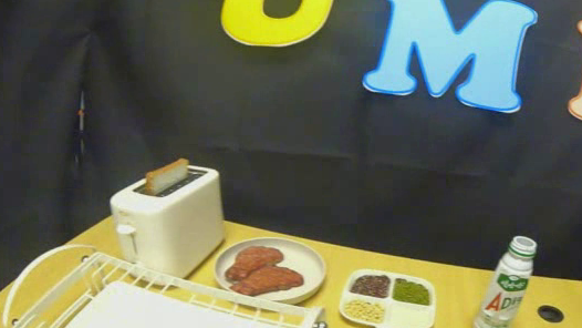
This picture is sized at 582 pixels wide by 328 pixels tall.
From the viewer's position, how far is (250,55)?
2.800ft

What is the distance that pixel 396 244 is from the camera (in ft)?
2.714

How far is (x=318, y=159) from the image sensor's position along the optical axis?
848 mm

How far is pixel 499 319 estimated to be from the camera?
39.4 cm

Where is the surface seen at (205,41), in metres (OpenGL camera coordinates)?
(-0.248, 0.355, -0.880)

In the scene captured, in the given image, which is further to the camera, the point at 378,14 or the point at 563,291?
the point at 378,14

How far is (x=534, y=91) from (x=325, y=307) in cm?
68.5

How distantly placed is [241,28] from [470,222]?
30.82 inches

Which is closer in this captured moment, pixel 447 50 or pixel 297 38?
pixel 447 50

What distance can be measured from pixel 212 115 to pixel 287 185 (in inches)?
10.95

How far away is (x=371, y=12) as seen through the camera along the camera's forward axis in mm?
757

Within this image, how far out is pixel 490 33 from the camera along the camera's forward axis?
683 millimetres

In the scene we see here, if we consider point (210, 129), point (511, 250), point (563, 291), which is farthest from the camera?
point (210, 129)

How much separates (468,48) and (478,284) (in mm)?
584

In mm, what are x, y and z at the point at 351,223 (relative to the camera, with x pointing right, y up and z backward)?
(143, -162, -852)

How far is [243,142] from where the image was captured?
0.894 m

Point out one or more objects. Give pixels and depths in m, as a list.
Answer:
- white toaster (169, 221): 0.563 m
- small bottle (503, 289): 0.385 m

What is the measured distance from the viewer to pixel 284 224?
90.2 centimetres
